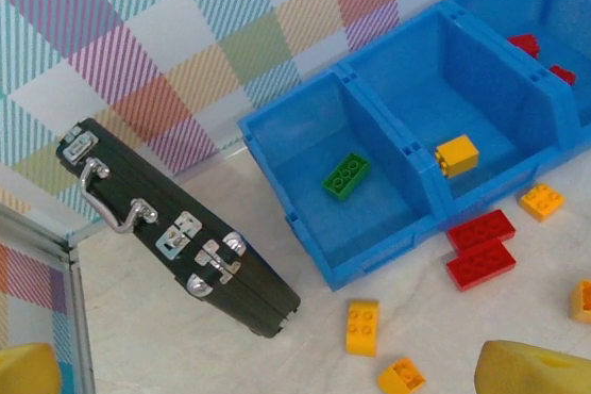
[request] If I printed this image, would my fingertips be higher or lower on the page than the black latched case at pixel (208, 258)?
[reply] lower
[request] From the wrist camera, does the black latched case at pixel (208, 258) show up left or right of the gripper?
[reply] left
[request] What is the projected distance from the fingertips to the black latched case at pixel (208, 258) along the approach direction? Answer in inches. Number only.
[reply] 8.9
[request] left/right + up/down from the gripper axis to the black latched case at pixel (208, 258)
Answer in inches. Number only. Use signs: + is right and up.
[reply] -1.8, -4.7
